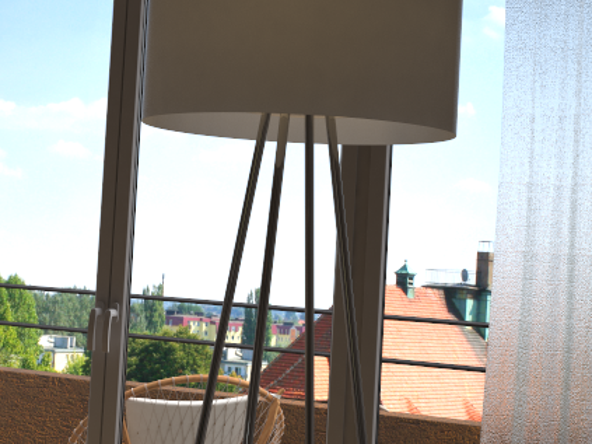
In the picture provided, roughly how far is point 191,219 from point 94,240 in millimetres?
348

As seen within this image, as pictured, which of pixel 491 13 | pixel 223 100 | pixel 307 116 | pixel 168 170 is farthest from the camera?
pixel 168 170

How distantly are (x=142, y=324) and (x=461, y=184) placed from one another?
109 cm

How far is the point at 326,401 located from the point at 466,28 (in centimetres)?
115

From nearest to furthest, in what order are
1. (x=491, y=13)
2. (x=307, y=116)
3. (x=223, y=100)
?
(x=223, y=100) < (x=307, y=116) < (x=491, y=13)

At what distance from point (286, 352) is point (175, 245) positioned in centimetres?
48

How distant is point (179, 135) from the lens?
3.87 metres

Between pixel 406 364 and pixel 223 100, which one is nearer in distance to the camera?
pixel 223 100

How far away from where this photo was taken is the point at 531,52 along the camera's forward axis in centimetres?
327

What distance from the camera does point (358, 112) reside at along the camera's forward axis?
1613mm

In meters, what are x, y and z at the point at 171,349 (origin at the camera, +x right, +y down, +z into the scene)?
(-0.39, 0.40, 3.85)

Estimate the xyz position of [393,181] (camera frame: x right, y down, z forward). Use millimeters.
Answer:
(281, -118, 3632)

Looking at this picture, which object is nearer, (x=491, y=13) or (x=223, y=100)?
(x=223, y=100)

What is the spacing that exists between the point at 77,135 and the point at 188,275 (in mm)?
604

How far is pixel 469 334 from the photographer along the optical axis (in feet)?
11.6

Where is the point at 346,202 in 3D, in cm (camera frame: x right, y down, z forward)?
(15, -6, 366)

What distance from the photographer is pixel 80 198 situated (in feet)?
13.1

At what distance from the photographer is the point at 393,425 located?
11.8ft

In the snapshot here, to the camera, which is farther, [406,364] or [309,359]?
[406,364]

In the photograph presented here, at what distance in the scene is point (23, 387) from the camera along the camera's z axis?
4.03 meters

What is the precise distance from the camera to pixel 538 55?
324cm

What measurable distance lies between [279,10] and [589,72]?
1.73 meters

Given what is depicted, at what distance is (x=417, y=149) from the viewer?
3612 millimetres
